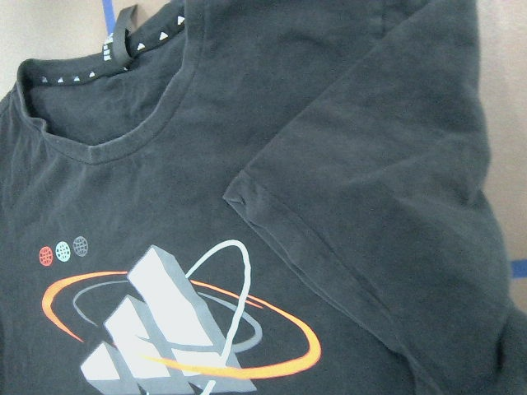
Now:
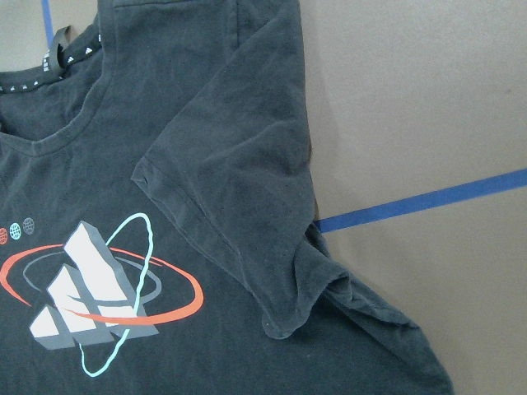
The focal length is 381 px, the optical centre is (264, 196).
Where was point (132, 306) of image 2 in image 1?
[219, 353]
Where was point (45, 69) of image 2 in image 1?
[106, 58]
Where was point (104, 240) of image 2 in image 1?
[183, 271]
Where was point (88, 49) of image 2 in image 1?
[163, 34]
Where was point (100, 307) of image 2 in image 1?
[175, 351]
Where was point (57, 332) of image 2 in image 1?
[117, 376]
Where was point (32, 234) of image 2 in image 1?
[85, 257]
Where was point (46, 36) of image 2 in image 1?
[104, 17]
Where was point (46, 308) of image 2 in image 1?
[103, 346]
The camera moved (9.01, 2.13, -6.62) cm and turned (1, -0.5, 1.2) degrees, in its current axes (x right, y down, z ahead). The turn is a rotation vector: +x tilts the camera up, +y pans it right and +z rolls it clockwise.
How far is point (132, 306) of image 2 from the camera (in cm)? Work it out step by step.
In image 1: (219, 353)
Lens distortion: small
Without the rotation = (219, 353) rotated by (-1, 0.5, -1.2) degrees = (225, 362)
Shift in x = 225 - 132 = 93 px
Pixels from centre = 225 - 264 = -39 px
Depth = (focal length * move right - pixels from centre * move ahead) / shift = (381 * 9.01 - (-39) * (-6.62)) / 93 = (3432.81 - 258.18) / 93 = 3174.63 / 93 = 34.1 cm
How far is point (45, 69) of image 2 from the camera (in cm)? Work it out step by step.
In image 1: (106, 58)
Lens distortion: small
Without the rotation = (106, 58) rotated by (-1, 0.5, -1.2) degrees = (108, 69)
Shift in x = 108 - 45 = 63 px
Pixels from centre = 108 - 264 = -156 px
Depth = (focal length * move right - pixels from centre * move ahead) / shift = (381 * 9.01 - (-156) * (-6.62)) / 63 = (3432.81 - 1032.72) / 63 = 2400.09 / 63 = 38.1 cm
